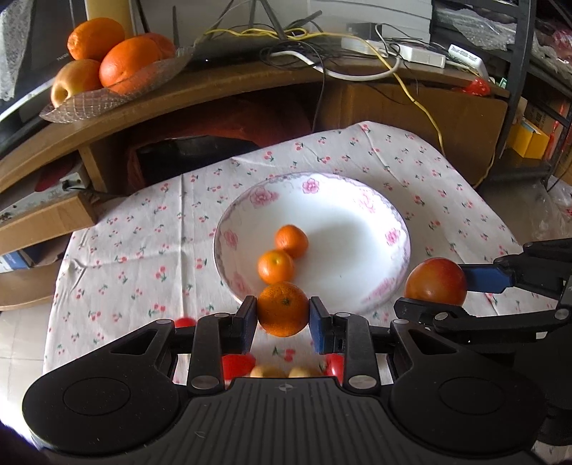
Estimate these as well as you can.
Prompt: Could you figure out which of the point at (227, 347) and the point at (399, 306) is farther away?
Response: point at (399, 306)

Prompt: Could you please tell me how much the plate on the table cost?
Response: I'm sorry, but I can't tell the plate's price from a photo.

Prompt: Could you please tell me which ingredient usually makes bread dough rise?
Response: Usually yeast.

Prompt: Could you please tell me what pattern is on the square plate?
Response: The plate is round, with a floral pattern.

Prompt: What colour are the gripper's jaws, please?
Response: The gripper's jaws are black.

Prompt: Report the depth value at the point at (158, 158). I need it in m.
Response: 0.392

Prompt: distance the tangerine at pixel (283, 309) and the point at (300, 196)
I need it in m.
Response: 0.185

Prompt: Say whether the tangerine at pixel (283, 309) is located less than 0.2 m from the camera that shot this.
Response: Yes.

